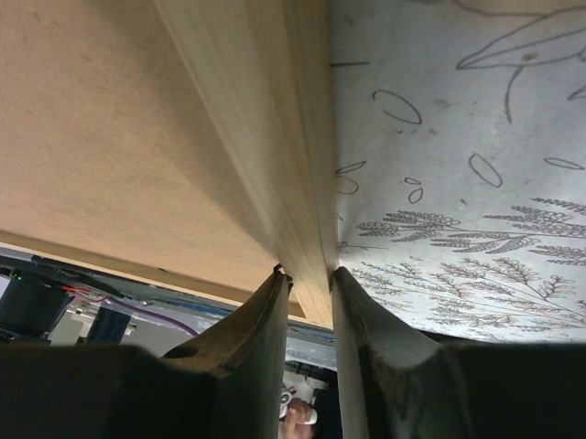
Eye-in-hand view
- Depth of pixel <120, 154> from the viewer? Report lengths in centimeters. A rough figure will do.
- about 11 cm
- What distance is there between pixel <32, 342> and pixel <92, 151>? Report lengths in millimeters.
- about 446 mm
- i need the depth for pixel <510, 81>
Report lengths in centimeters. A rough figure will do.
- about 6 cm
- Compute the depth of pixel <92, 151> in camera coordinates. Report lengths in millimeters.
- about 111 mm
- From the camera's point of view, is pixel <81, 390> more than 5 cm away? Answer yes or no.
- no
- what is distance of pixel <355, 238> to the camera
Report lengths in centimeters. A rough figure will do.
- about 13 cm
